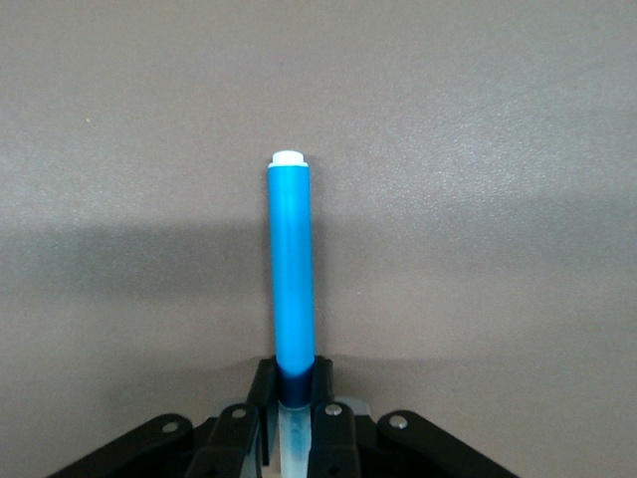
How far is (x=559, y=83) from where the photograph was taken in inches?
6.00

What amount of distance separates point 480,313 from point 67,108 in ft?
0.611

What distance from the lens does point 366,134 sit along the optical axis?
0.153m

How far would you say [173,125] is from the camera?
152 millimetres

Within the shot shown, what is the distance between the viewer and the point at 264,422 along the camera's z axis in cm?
12.5

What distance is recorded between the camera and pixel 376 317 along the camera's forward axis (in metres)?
0.159

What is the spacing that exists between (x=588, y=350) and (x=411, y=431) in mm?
105

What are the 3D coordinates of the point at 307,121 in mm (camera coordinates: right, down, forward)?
(-5, -47, 153)

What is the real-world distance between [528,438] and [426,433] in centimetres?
9.1

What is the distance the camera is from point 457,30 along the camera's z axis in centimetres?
15.1

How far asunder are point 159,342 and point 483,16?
185 mm

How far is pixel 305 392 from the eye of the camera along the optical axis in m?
0.147

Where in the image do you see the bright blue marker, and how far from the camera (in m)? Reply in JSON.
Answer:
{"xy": [294, 275], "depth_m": 0.140}

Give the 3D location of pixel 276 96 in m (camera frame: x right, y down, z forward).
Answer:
(-0.018, -0.057, 0.152)

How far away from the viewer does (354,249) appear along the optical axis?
156 mm
